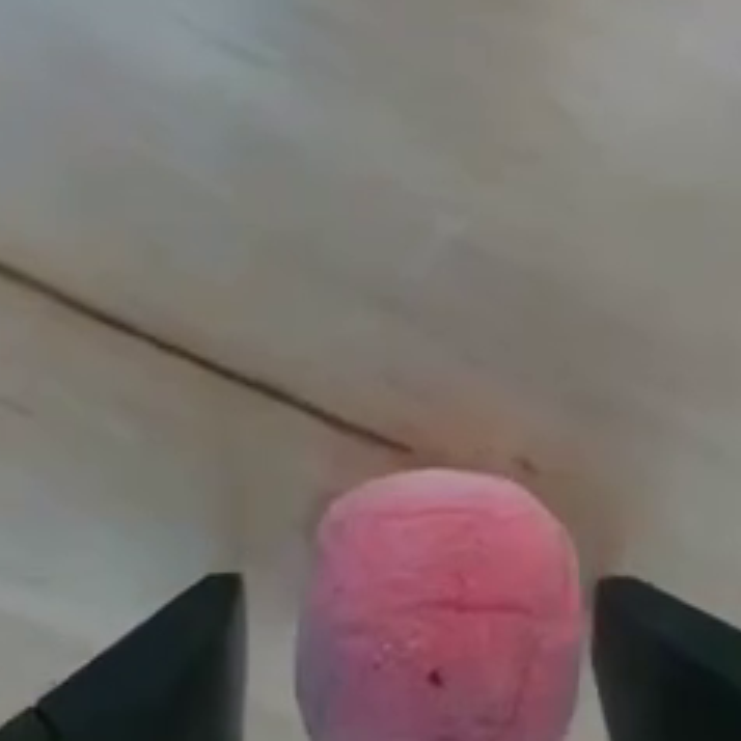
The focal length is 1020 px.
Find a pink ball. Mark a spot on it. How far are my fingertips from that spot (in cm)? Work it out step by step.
Where the fingertips would meet: at (449, 618), depth ≈ 10.9 cm
Pink ball: at (440, 624), depth ≈ 9.8 cm
Forward = object depth - fingertip depth = 9.8 - 10.9 = -1.1 cm
Right of the fingertips ≈ -0.2 cm
Down from the fingertips ≈ -0.1 cm
Distance = √(forward² + right² + down²) = √((-1.1)² + (-0.2)² + (-0.1)²) = 1.1 cm
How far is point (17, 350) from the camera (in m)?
0.103
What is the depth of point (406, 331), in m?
0.101
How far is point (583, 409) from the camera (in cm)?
10.4
